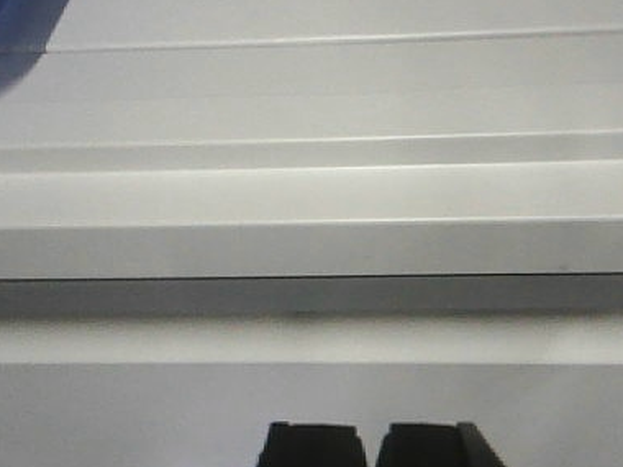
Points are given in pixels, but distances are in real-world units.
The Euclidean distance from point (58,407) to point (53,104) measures 0.11 m.
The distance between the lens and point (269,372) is 0.27 m.
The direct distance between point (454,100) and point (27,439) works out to 0.20 m.
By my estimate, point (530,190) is 0.22 m from the camera.
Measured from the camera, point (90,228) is 0.24 m away.
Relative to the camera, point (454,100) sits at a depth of 0.24 m.
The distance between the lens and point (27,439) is 0.31 m.
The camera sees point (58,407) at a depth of 0.29 m.
